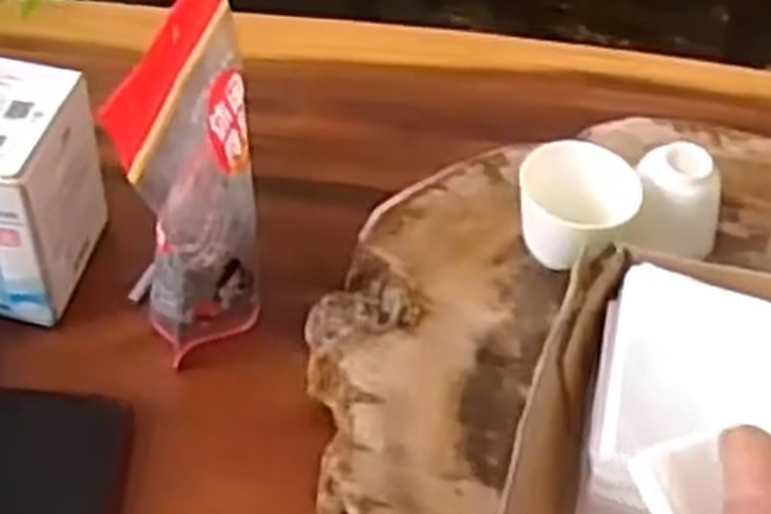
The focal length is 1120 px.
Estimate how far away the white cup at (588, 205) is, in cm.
53.8
